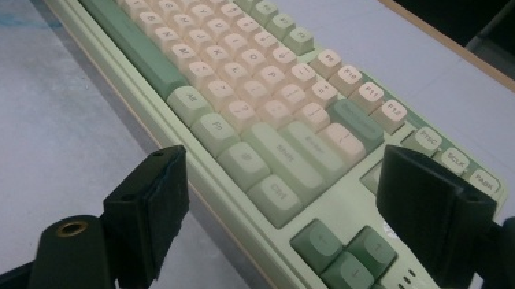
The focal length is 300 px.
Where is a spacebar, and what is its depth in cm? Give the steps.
Pixel: (158, 70)
Endpoints: (119, 47), (139, 30)
Size in pixels = √((139 - 119)² + (47 - 30)²) = 26 px
True size ≈ 1.6 cm
Distance from the camera = focal length × true size / size in pixels = 300 × 1.6 / 26 = 18.5 cm
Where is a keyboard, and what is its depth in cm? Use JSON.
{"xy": [234, 89], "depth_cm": 18.0}
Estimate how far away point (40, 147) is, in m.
0.15
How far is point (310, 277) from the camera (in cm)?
12.7
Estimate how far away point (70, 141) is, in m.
0.16
